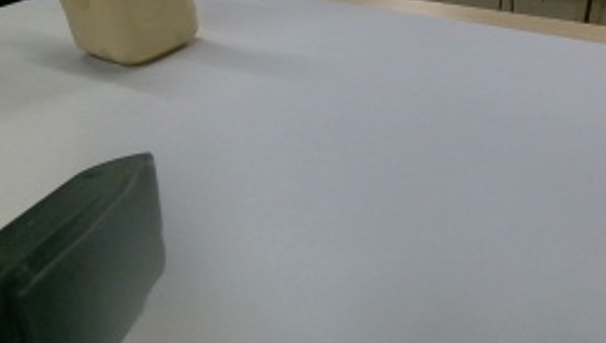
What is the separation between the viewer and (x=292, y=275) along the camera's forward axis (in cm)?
22.0

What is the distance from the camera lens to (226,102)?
0.351m

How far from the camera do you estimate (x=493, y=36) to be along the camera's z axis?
0.404 m

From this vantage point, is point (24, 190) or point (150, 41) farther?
point (150, 41)

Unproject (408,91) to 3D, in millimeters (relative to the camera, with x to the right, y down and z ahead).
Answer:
(72, -55, 341)

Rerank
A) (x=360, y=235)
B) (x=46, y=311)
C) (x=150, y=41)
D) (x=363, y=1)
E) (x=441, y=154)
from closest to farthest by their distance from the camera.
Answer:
(x=46, y=311), (x=360, y=235), (x=441, y=154), (x=150, y=41), (x=363, y=1)

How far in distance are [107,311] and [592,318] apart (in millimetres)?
174

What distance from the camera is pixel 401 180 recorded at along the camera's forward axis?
26.3 centimetres

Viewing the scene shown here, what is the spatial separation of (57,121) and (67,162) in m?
0.056

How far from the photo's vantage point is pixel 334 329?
0.196m

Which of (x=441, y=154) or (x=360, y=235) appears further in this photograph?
(x=441, y=154)

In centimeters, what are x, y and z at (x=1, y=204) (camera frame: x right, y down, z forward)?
(-15.3, 1.6, 28.3)

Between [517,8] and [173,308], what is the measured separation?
147.8 cm

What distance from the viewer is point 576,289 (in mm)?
194

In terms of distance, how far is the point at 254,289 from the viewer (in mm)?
216

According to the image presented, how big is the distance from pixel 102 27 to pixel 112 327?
36.0 centimetres

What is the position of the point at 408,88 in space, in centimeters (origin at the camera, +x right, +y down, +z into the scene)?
(7.2, -5.7, 34.3)

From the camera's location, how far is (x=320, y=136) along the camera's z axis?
30.6 cm

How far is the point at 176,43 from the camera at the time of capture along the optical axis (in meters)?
0.428

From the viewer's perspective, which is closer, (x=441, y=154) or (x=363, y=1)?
(x=441, y=154)

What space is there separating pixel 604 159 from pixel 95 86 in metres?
0.343

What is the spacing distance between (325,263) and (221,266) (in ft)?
0.147

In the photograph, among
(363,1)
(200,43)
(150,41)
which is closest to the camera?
(150,41)
